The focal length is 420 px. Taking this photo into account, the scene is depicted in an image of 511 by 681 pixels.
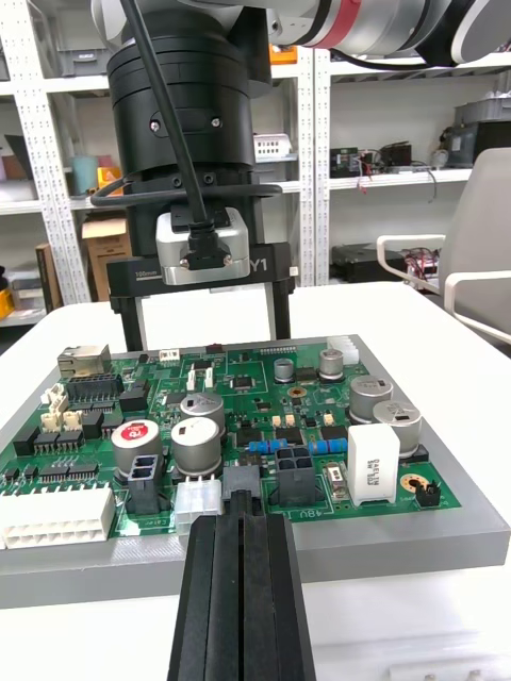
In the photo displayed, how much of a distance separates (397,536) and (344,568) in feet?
0.063

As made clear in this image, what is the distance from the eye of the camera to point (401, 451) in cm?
15.5

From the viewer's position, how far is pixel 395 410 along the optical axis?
16.4cm

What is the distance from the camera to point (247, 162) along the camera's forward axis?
0.244 m

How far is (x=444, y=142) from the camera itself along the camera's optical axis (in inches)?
99.60

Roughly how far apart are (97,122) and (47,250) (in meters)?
0.746

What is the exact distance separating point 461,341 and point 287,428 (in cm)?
50.8

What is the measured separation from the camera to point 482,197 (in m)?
1.309

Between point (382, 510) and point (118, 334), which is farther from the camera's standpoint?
point (118, 334)

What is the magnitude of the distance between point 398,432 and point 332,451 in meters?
0.027

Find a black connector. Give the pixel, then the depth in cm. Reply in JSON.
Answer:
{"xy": [293, 467], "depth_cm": 14.2}

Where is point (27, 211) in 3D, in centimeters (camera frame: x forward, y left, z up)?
(213.8, 116.0, 66.1)

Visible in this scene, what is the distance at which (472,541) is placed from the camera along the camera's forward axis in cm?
12.7

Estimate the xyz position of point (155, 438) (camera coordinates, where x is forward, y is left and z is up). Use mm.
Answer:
(158, 36, -38)

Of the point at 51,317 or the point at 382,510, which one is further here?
the point at 51,317

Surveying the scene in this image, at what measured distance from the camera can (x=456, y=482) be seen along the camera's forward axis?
0.476ft

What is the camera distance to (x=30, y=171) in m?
2.099

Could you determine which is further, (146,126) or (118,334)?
(118,334)
